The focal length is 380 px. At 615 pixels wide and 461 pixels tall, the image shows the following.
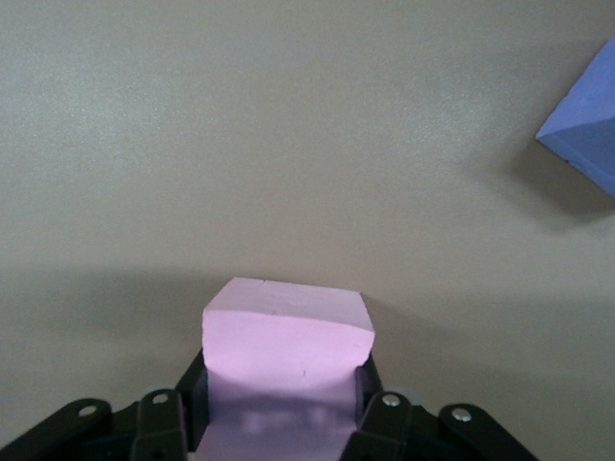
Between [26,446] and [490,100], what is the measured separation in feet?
0.70

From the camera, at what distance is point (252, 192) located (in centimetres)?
18.8

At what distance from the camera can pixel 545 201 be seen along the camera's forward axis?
18.1 centimetres

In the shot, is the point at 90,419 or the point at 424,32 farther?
the point at 424,32

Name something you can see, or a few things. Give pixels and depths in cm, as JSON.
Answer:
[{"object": "pink block", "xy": [287, 333], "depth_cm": 12.9}]

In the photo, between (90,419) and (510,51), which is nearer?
(90,419)

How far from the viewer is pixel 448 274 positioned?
186 mm

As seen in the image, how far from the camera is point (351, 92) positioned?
0.18 metres

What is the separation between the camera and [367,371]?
135 mm

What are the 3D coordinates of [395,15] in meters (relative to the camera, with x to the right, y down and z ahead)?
(0.042, -0.103, 0.179)

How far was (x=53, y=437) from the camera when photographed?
0.10 m

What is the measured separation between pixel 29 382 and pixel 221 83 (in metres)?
0.19

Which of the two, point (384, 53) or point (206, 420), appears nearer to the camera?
point (206, 420)

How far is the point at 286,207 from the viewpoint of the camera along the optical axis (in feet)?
0.61

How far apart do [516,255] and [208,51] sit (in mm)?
182

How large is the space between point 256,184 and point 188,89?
5.8 cm

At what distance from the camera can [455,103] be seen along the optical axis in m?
0.18

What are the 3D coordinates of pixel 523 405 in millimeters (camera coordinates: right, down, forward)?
(110, 89, 188)
